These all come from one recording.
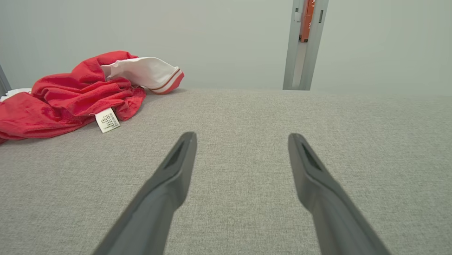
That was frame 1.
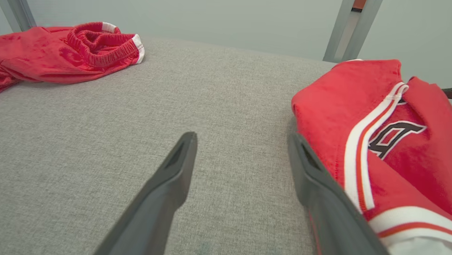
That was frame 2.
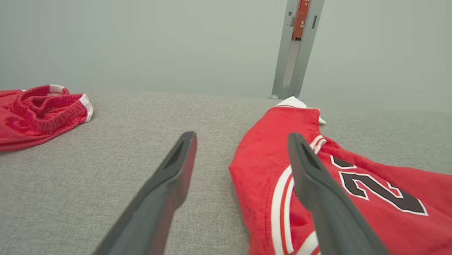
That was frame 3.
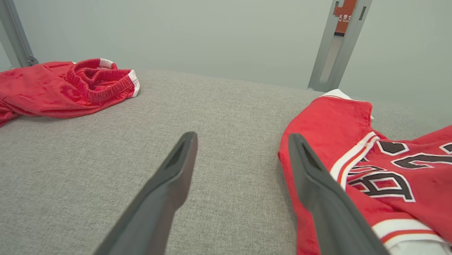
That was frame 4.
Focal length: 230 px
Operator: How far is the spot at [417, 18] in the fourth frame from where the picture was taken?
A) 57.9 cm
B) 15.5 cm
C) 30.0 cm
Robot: A)
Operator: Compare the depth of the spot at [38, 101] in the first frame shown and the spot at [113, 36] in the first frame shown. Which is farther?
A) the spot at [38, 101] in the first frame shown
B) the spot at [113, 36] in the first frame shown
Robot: B)
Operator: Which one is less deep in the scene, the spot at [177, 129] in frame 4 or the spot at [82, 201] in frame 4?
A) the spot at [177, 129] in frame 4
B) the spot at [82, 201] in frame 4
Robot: B)
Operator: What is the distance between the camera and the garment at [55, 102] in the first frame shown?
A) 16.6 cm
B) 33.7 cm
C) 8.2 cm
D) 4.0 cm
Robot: B)
